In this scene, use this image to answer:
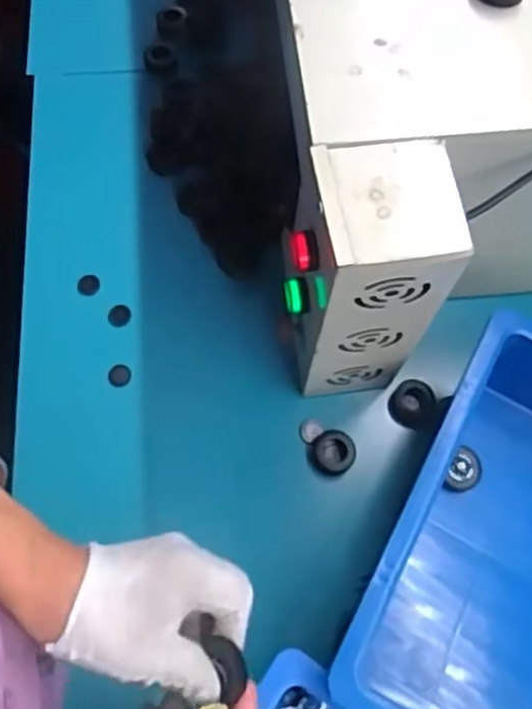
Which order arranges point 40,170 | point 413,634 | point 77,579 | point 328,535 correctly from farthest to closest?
point 40,170, point 328,535, point 413,634, point 77,579

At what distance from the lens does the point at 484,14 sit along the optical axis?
1.608ft

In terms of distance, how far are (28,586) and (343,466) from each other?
0.302m

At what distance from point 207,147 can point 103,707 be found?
502 millimetres

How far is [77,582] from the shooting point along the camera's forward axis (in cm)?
42.6

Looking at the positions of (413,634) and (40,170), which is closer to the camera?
(413,634)

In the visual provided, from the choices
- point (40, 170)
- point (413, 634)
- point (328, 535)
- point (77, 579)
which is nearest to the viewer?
point (77, 579)

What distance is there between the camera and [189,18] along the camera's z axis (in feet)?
2.566

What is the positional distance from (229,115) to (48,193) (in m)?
0.203

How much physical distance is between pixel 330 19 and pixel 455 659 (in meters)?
0.488

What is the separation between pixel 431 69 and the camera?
1.534 feet

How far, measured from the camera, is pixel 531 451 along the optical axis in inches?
25.36

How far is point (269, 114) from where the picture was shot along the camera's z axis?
69.6 cm

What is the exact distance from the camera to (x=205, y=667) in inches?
17.51

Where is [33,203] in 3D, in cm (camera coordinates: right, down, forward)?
(-23.6, -15.5, 71.8)

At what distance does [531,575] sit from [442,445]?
6.12 inches

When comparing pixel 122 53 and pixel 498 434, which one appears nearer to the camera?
pixel 498 434

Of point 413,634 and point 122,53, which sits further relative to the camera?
point 122,53

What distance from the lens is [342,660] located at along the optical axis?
1.595 feet

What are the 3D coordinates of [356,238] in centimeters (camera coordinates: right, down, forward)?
(5.4, -7.1, 42.2)

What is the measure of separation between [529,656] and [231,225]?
45.1 centimetres

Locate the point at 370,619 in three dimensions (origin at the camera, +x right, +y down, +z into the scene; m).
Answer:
(0.068, 0.169, 0.488)

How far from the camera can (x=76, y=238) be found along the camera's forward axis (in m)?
0.712
